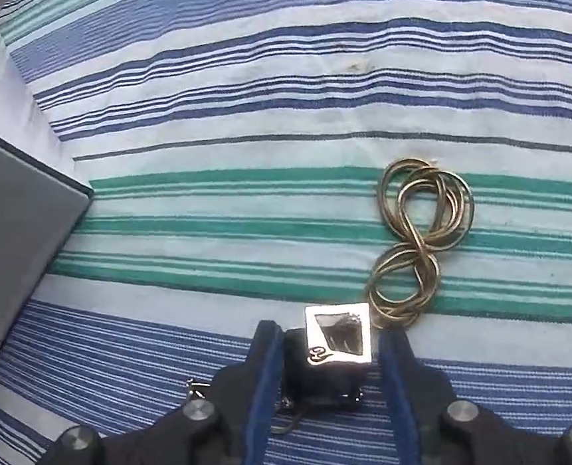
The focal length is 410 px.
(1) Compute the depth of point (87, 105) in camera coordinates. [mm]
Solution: 211
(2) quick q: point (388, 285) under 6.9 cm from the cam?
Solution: no
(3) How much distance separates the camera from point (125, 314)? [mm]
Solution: 160
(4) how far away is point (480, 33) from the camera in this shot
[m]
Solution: 0.142
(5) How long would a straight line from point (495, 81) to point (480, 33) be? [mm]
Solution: 26
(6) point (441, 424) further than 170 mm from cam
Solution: no
